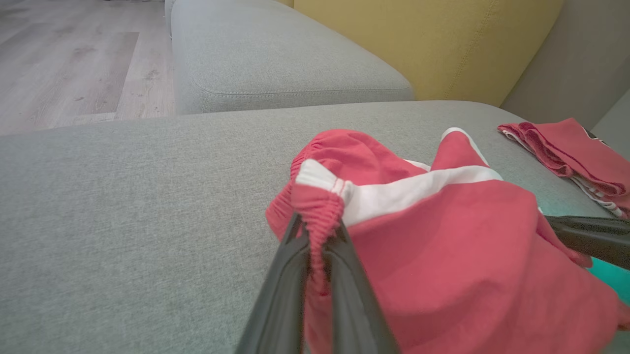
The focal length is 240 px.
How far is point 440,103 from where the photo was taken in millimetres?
442

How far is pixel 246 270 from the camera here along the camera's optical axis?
0.146m

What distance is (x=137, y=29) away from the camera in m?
1.696

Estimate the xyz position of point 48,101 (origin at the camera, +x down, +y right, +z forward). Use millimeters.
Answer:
(-347, -1071, 902)

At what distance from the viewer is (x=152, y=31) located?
1718 millimetres

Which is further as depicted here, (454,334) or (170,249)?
(170,249)

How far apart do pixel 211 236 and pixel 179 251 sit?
2.0 cm

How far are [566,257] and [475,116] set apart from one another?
334 millimetres

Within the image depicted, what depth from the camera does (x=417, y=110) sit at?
392mm

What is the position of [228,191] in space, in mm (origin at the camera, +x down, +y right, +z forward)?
(3, -68, 189)

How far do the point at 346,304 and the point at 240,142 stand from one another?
214mm

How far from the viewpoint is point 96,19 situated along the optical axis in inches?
70.56

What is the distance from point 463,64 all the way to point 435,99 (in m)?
0.103

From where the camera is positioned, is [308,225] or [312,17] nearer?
[308,225]

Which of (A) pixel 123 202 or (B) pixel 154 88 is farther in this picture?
(B) pixel 154 88

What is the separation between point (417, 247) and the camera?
5.40 inches

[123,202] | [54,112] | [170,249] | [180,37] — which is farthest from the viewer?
[54,112]

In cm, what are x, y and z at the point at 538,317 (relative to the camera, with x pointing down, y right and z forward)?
(7.0, 11.9, 12.2)

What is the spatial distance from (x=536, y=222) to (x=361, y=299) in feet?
0.509

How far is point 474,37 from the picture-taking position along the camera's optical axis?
0.540 m

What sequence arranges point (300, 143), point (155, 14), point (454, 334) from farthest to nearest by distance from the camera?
1. point (155, 14)
2. point (300, 143)
3. point (454, 334)

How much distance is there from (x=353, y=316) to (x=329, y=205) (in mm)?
34

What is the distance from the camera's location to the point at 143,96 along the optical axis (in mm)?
1024
